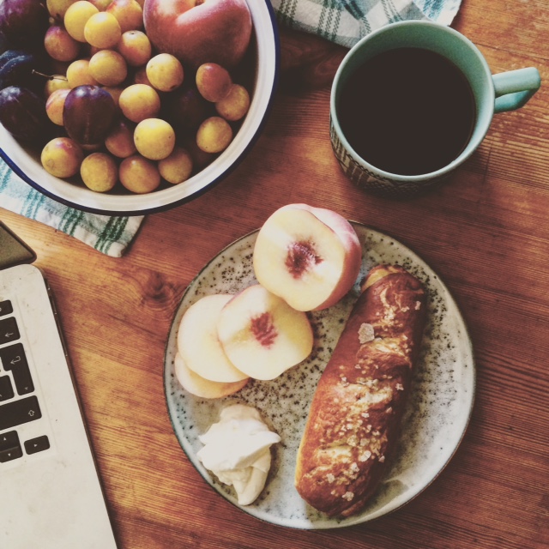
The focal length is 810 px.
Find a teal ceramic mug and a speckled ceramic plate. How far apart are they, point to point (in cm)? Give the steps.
Teal ceramic mug: at (361, 127), depth ≈ 49.8 cm
Speckled ceramic plate: at (298, 388), depth ≈ 55.9 cm
Offset across the image ≈ 17.3 cm
Depth offset = 55.9 − 49.8 = 6.1 cm
Total distance = √(offset across the image² + depth offset²) = √(17.3² + 6.1²) = 18.3 cm
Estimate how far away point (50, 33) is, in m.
0.511
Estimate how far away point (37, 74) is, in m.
0.513
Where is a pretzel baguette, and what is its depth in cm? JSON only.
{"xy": [362, 395], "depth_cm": 53.0}
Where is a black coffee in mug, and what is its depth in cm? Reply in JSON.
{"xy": [407, 111], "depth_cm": 49.6}
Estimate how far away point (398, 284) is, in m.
0.532
